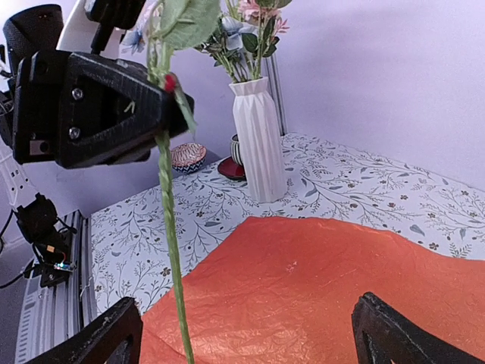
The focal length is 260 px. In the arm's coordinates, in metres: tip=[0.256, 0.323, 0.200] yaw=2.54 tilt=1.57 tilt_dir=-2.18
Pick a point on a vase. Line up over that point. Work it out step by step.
Vase: at (255, 109)
Going straight down, the gripper lands: below the image
Gap right in the image ≈ 0.023 m
Gap up in the image ≈ 0.383 m
Image right, in the arm's axes = (cos(yaw), sin(yaw)) = (cos(2.54), sin(2.54)) = (-0.824, 0.566)
Image up, in the arm's axes = (-sin(yaw), cos(yaw)) = (-0.566, -0.824)
Move = gap right × image right + gap up × image up = 0.023 × (-0.824, 0.566) + 0.383 × (-0.566, -0.824) = (-0.236, -0.303) m
Goal = tip + move = (0.256, 0.323) + (-0.236, -0.303) = (0.020, 0.020) m
Length of the move = √((-0.236)² + (-0.303)²) = 0.384 m
Already lined up (within 0.02 m)? 0.384 ≥ 0.02, so no
